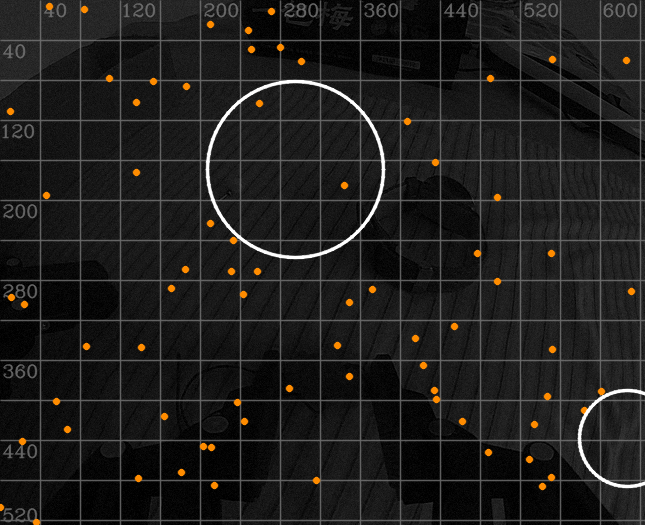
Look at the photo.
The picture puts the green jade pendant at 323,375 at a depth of 4.7 inches.
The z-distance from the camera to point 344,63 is 11.8 inches.
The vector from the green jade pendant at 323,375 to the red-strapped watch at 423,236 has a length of 3.4 inches.
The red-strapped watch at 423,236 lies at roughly 6.5 inches from the camera.
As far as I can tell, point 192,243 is 6.4 inches from the camera.
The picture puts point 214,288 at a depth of 5.8 inches.
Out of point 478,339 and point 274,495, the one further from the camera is point 478,339.
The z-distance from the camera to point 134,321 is 5.4 inches.
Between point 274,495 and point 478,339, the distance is 4.0 inches.
